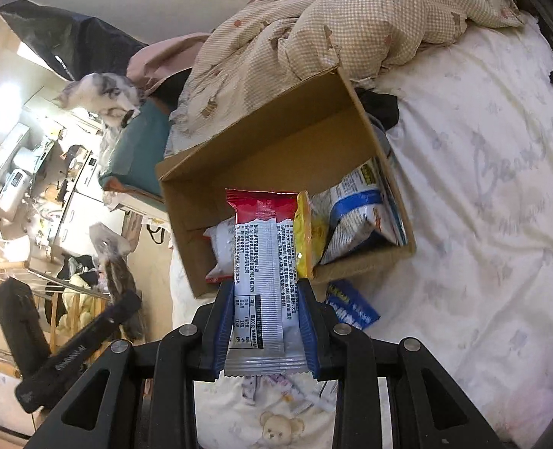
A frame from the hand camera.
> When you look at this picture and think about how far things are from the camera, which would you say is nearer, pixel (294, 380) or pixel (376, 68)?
pixel (294, 380)
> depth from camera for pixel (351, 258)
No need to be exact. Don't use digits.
two hundred forty millimetres
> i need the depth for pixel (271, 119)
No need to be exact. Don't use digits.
two hundred fifty millimetres
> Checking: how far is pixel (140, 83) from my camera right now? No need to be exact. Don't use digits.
seven hundred seven millimetres
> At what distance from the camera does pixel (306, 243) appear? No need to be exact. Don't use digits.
two hundred thirty-nine millimetres
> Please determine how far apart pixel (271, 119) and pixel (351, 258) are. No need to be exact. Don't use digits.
one hundred seventy-eight millimetres
